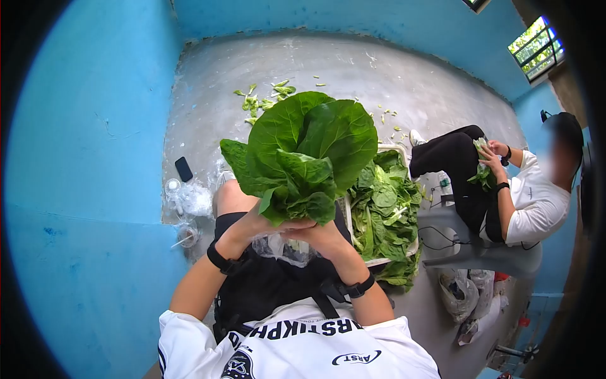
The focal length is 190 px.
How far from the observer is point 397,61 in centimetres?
139.4

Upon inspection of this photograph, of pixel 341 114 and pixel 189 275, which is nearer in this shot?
pixel 341 114

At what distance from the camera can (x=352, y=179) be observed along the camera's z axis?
258 mm

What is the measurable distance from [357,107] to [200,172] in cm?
101.3

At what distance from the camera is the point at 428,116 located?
128.4 centimetres

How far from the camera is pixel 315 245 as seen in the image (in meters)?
0.315

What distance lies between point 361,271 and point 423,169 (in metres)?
0.911

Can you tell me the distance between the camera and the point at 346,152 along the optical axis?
0.800 ft

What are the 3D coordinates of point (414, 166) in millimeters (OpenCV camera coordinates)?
(679, -145, 1012)

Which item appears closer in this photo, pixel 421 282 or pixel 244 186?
pixel 244 186

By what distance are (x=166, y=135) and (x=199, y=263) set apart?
3.406ft

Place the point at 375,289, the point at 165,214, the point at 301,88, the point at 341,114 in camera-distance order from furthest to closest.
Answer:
the point at 301,88 → the point at 165,214 → the point at 375,289 → the point at 341,114

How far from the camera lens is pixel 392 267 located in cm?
90.2

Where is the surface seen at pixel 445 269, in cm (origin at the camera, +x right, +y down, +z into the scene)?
(99.6, 54.1, 97.2)

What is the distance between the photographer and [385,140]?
1.177m

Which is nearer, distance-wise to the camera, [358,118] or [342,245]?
[358,118]

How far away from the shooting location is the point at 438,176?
1.191 meters

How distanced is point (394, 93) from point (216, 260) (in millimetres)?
1599

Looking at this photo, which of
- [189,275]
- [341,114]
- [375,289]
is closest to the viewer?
[341,114]

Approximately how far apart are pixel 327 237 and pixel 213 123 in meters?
1.047

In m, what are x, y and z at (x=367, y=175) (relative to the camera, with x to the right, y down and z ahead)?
(0.251, -0.055, 0.704)

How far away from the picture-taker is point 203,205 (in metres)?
0.845

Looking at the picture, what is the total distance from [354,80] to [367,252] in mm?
1187
